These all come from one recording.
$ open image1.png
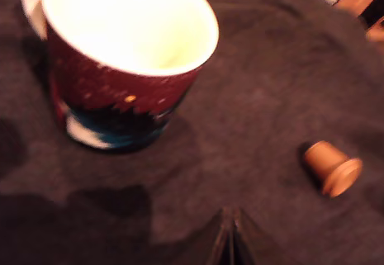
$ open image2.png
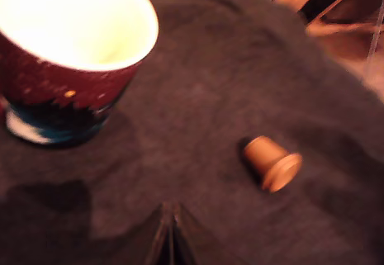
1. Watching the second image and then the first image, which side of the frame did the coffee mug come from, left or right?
left
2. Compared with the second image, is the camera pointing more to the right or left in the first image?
left
